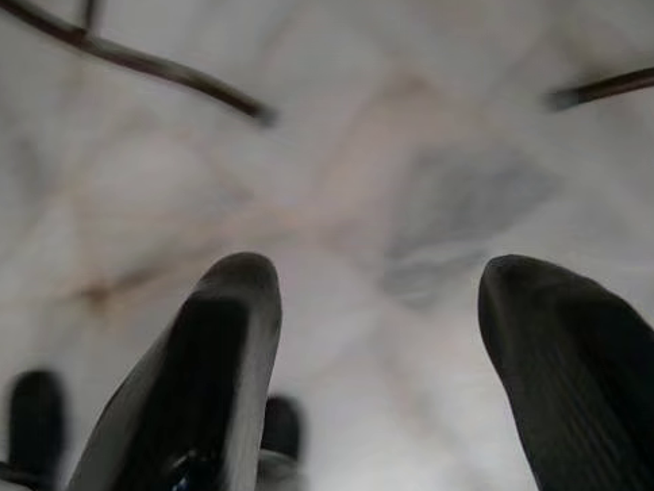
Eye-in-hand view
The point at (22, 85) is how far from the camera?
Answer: 31 in.
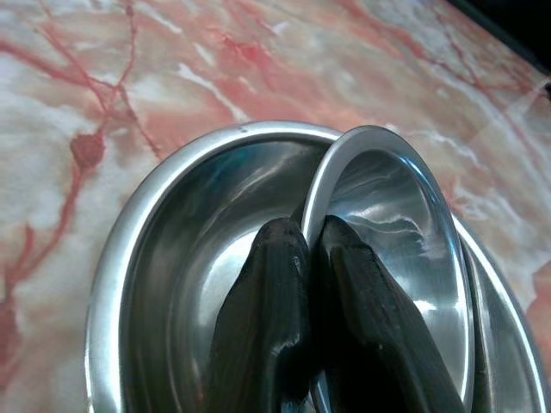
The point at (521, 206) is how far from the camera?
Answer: 13 in.
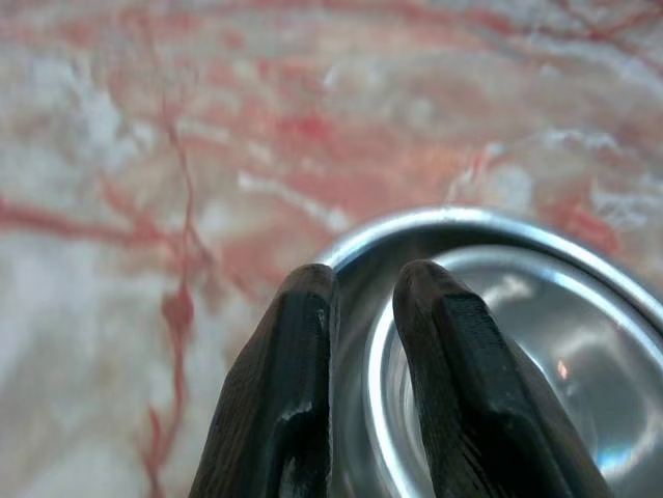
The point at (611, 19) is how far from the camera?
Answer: 19 in.
